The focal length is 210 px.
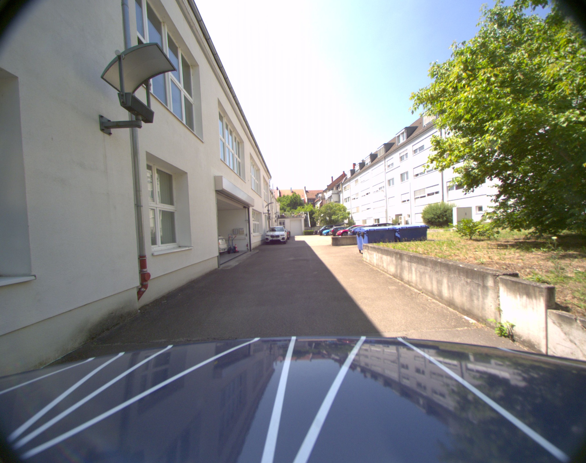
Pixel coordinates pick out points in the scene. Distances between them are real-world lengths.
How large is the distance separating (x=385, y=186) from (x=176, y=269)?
1416 inches

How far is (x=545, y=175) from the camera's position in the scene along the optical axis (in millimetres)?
5018

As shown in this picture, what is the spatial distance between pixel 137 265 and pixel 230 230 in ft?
35.2

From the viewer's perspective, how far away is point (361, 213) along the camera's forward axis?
148ft

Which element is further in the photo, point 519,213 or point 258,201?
point 258,201

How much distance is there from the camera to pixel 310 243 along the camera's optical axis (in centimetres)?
2076

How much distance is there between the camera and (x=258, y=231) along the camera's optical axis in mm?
19806

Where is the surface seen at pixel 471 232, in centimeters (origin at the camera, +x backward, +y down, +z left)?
(-711, -3, -612)

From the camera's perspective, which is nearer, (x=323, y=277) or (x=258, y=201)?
(x=323, y=277)

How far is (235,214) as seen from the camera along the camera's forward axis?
14.5m

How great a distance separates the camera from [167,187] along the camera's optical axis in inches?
250

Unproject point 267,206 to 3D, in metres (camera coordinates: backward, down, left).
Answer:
(-24.21, -3.24, 3.17)

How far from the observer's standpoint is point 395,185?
32078mm

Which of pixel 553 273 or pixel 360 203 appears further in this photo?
pixel 360 203

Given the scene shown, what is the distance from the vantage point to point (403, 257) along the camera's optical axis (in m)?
5.50

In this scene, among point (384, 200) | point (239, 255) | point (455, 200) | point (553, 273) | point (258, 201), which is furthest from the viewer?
point (384, 200)

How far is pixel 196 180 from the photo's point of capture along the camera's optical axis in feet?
22.5

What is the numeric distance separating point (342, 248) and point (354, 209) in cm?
3703

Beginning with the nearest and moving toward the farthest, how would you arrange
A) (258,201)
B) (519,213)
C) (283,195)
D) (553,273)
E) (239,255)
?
(553,273), (519,213), (239,255), (258,201), (283,195)

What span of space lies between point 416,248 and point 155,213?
26.4ft

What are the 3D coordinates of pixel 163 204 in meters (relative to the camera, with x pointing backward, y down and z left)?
(-6.16, -0.86, 3.91)

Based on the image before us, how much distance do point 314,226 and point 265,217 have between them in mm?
34246

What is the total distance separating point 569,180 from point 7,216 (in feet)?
25.2
